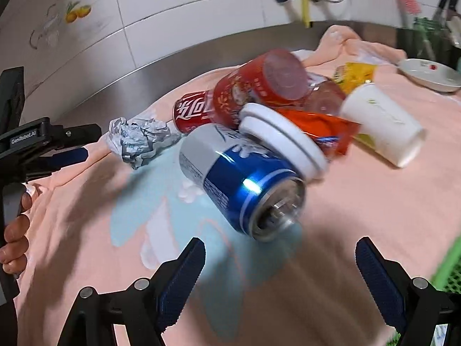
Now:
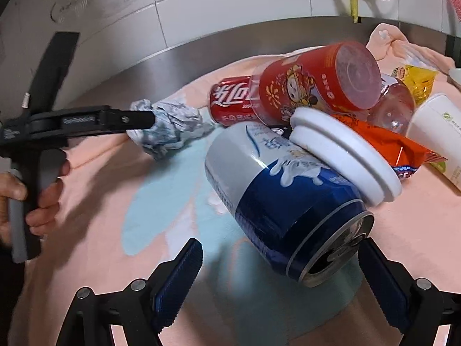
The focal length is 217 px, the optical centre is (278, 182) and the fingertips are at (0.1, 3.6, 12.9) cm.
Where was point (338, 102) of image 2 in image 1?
[271, 98]
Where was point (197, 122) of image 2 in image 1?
[166, 133]
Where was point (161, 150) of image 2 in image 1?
[137, 159]
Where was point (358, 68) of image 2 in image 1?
[285, 69]
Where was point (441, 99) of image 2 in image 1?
[369, 88]
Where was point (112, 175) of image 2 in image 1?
[95, 186]
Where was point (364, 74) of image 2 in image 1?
[292, 74]
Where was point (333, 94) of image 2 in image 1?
[266, 93]
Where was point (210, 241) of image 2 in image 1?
[181, 224]
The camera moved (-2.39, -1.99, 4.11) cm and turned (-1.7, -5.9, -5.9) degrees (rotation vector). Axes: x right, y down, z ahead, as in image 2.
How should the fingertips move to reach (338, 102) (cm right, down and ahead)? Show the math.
Same point in image 1: (271, 98)
Lens distortion: too large to triangulate
Depth: about 14.4 cm
Right of the camera: about 4.3 cm
Down from the camera: about -5.7 cm
Offset = (right, down, depth) - fingertips = (4.3, -5.7, 14.4) - (0.1, 3.6, 12.9) = (4.2, -9.3, 1.5) cm
Between the fingers? no
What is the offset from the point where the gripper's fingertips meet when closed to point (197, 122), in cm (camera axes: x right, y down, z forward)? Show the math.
Same point in image 1: (166, 133)
Lens distortion: too large to triangulate
Depth: about 23.7 cm
Right of the camera: about -9.6 cm
Down from the camera: about -7.0 cm
Offset = (right, down, depth) - fingertips = (-9.6, -7.0, 23.7) - (0.1, 3.6, 12.9) = (-9.7, -10.6, 10.8) cm
Between the fingers? no
